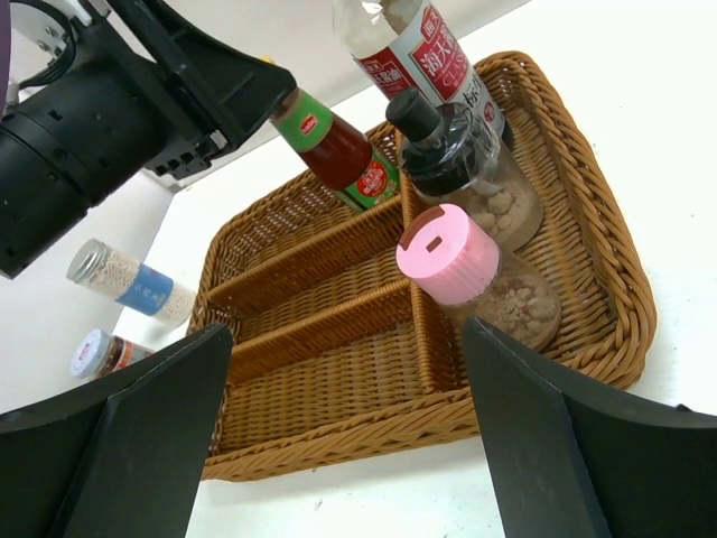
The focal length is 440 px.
How far ahead of your fingertips is the bottle at (446, 254), counting only the way the gripper faces? approx. 6.9 cm
What direction, left or right, puts the gripper in line with the bottle at (446, 254)? right
Estimate the distance from the fingertips to the tray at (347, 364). approx. 23.5 cm
